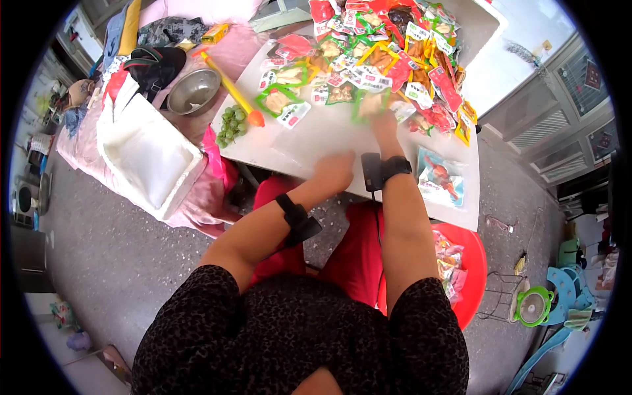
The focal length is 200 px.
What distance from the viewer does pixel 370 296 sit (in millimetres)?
417

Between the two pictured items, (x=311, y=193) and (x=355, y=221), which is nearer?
(x=311, y=193)

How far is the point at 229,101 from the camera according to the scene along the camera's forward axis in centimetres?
46.2

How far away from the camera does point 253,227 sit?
29.2cm

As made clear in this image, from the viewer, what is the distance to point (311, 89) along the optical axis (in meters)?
0.49

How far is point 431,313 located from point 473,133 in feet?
2.12

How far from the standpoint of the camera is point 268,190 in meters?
0.47

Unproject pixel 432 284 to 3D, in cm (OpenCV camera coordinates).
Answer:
(14.9, 11.2, 21.2)

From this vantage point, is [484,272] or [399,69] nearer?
[399,69]

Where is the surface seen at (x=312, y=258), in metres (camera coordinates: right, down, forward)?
(-0.017, 0.267, 0.864)

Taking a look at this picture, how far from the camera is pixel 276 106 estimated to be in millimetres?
463

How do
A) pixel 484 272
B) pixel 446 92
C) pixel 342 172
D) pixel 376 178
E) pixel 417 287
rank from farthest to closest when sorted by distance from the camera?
pixel 484 272
pixel 446 92
pixel 342 172
pixel 376 178
pixel 417 287

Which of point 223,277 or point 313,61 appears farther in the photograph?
point 313,61

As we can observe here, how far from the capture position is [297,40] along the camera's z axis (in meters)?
0.47

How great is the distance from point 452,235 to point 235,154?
108.6 cm

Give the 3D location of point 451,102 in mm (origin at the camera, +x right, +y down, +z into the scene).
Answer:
(394, -279, 444)

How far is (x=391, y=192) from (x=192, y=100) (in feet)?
2.11

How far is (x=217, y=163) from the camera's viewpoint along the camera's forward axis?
1.441ft

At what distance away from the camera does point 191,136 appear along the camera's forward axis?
1.640 feet

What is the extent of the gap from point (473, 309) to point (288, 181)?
3.665 feet

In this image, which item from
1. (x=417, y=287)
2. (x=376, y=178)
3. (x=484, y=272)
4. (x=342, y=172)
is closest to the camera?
(x=417, y=287)

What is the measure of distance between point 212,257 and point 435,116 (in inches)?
24.00

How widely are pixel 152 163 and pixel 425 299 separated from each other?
62.8cm
